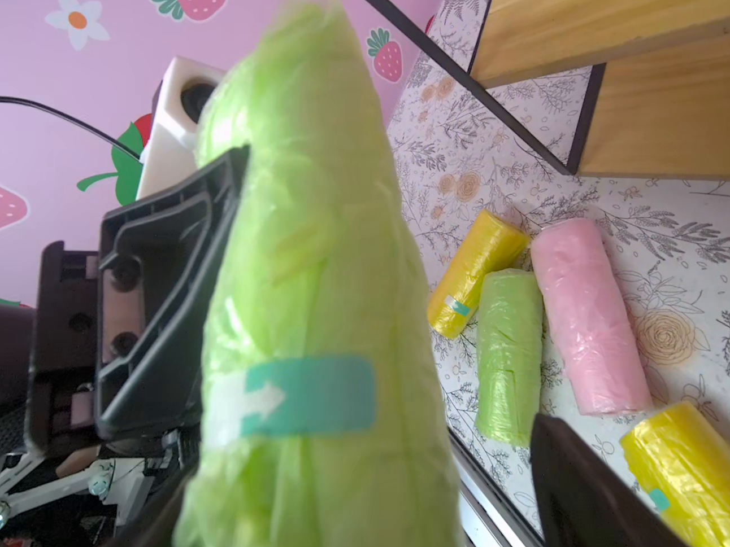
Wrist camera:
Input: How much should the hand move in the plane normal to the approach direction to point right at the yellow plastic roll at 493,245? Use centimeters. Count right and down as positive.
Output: 10.2, 9.8
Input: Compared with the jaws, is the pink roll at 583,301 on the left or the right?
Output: right
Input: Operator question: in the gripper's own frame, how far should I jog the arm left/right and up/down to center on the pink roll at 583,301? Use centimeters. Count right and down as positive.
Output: 14.7, 9.0
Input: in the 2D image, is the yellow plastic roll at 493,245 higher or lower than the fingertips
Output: higher
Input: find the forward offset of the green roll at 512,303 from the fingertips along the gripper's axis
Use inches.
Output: 8.5
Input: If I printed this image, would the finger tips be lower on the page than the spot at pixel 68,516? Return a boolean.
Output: false
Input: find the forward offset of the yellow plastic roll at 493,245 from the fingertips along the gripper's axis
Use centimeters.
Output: 27.6
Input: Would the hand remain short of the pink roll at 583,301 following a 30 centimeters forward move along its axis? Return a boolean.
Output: false
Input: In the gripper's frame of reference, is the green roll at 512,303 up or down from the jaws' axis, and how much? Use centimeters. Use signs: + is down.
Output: 12.2
